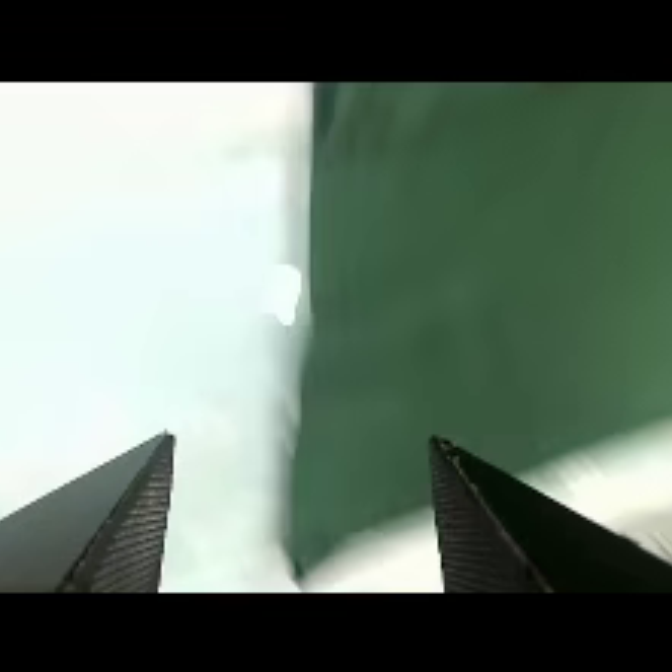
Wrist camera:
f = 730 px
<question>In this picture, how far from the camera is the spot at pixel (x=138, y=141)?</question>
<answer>approximately 20.8 cm</answer>
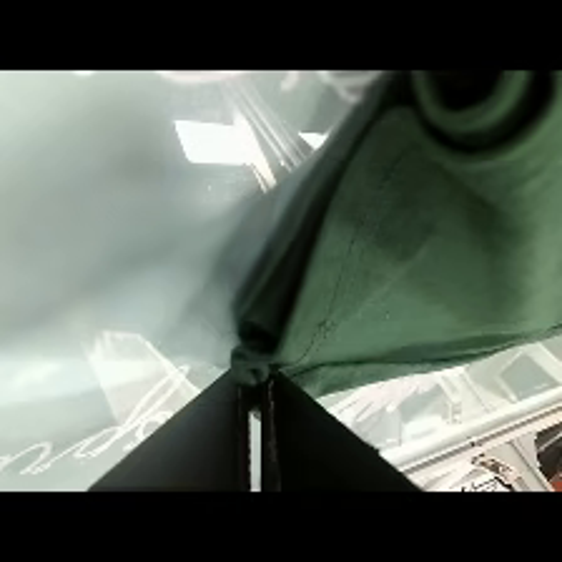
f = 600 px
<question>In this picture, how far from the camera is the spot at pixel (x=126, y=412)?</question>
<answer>approximately 17.8 cm</answer>
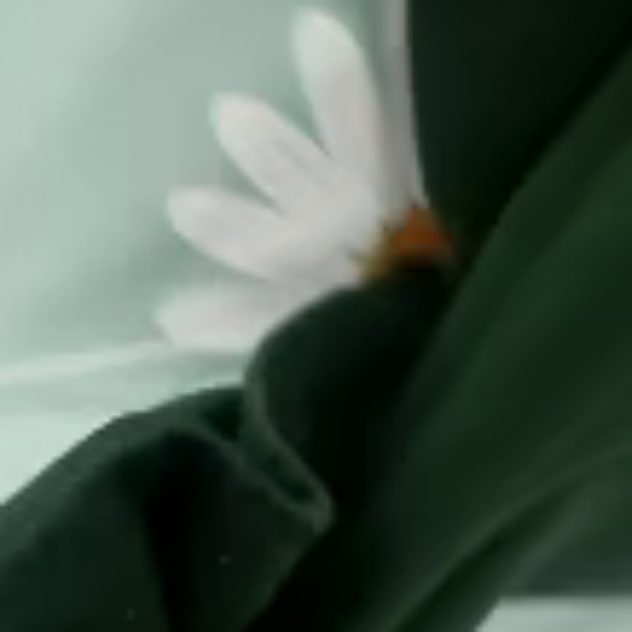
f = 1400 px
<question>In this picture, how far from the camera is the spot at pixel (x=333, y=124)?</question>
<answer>approximately 28.1 cm</answer>
